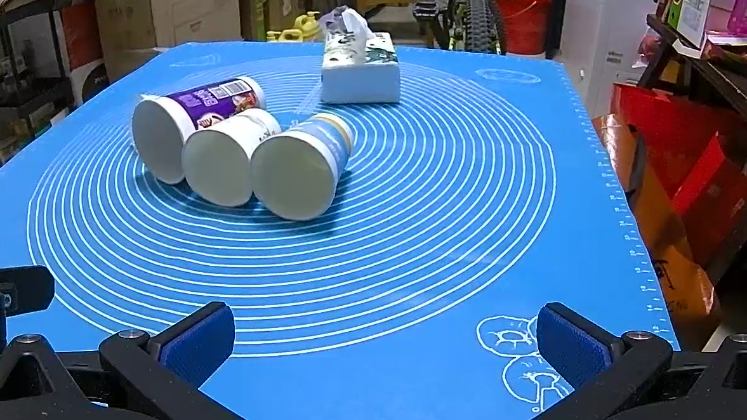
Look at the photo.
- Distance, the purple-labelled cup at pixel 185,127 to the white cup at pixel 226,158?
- 54 millimetres
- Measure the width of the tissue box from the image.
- 84 millimetres
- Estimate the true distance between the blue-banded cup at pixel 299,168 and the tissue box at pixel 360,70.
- 219 millimetres
